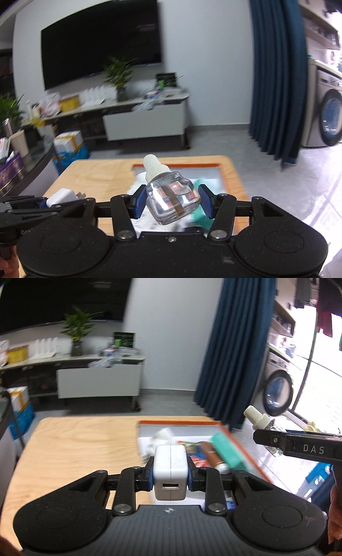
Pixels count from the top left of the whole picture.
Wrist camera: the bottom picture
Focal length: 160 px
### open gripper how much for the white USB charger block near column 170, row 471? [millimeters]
Around 26 millimeters

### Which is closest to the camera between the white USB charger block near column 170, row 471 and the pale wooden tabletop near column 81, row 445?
The white USB charger block

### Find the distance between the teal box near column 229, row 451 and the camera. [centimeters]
Around 31.3 centimeters

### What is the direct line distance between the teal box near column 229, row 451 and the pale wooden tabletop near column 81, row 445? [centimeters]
Around 33.1 centimeters

